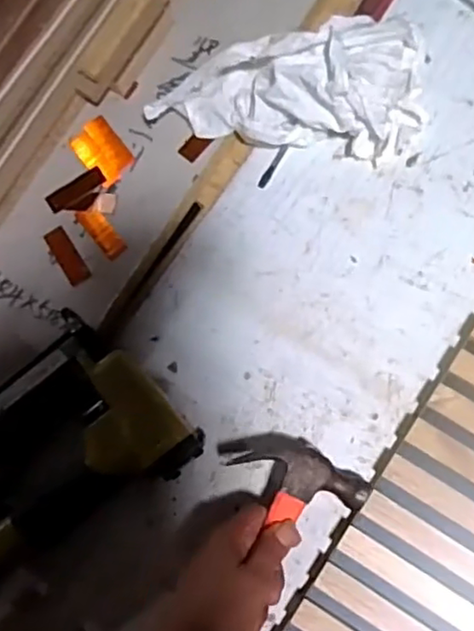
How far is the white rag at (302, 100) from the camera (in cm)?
49.9
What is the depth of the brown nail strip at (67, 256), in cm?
51.7
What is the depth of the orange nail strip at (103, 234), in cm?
51.9
